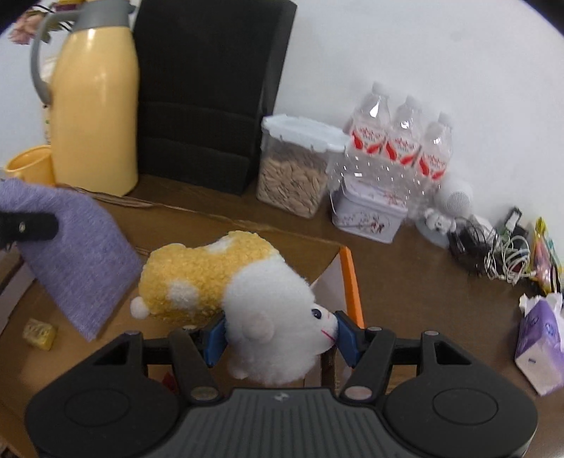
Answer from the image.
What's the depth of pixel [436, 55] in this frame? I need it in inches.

11.6 in.

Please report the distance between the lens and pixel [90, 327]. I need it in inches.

6.6 in.

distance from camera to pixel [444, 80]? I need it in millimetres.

320 mm.

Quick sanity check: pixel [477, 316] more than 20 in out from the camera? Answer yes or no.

No.

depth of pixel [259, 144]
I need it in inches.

14.5 in.

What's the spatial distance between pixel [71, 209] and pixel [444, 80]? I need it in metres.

0.555 m.

